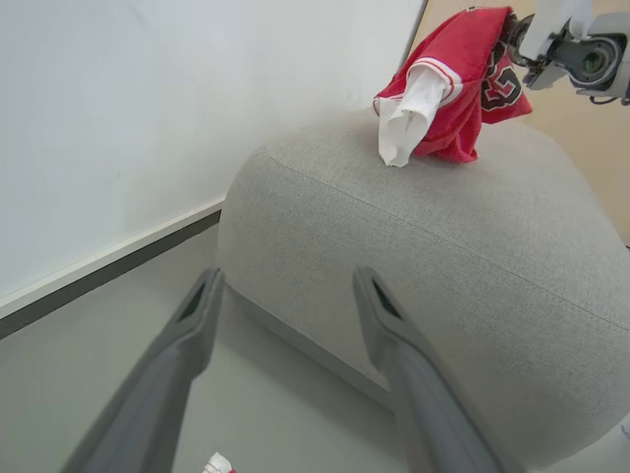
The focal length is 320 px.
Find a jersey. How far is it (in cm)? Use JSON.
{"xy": [462, 50], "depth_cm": 36.8}
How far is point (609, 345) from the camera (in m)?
0.30
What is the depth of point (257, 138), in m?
0.82
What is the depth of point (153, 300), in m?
0.61
